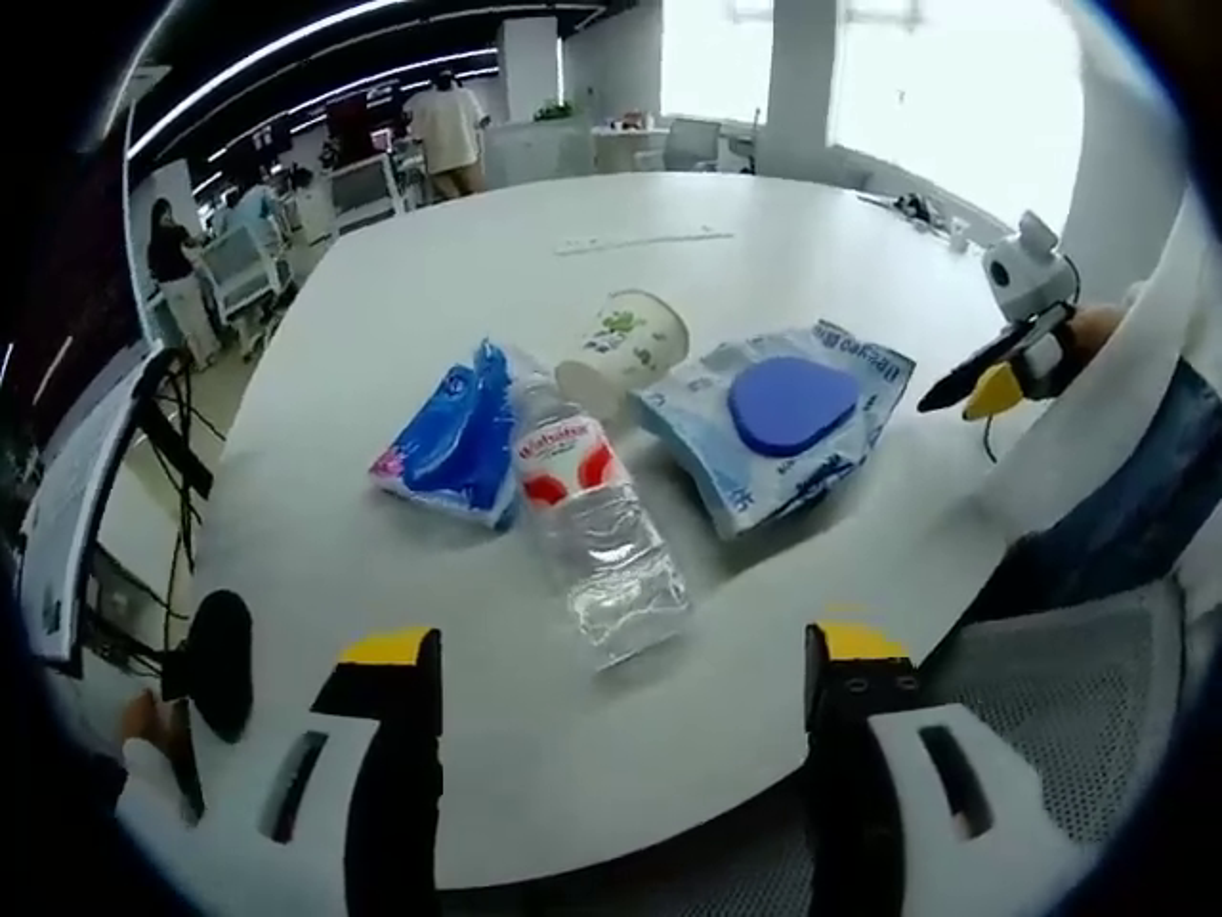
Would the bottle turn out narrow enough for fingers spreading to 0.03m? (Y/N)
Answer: N
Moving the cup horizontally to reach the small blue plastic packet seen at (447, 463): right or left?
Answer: left
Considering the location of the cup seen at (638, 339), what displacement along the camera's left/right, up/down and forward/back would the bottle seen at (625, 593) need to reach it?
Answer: 0.009m to the right, then 0.135m up, then 0.094m forward
